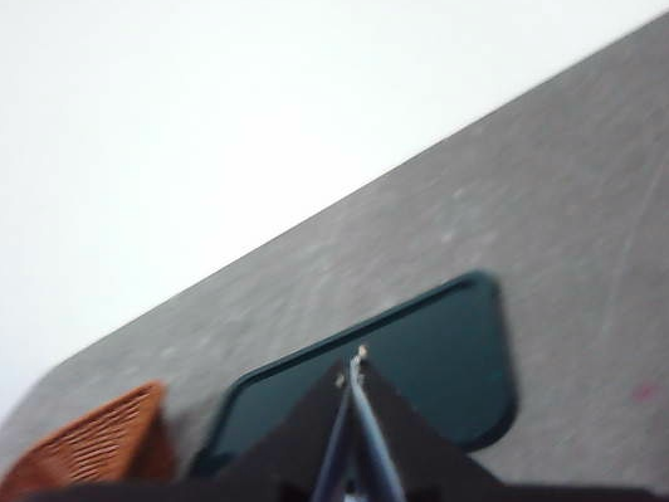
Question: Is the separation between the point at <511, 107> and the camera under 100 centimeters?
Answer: yes

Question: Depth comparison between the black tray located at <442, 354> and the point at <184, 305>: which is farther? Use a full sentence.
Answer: Between the black tray located at <442, 354> and the point at <184, 305>, the object deeper in the scene is the point at <184, 305>.

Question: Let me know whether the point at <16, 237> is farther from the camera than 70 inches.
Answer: no

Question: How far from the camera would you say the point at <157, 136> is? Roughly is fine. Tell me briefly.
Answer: The point at <157, 136> sits 82 centimeters from the camera.

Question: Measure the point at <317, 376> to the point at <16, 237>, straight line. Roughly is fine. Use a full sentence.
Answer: distance from the point at <317, 376> to the point at <16, 237> is roughly 71 centimeters

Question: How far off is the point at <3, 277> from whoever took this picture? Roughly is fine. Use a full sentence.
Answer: The point at <3, 277> lies at roughly 98 centimeters from the camera.

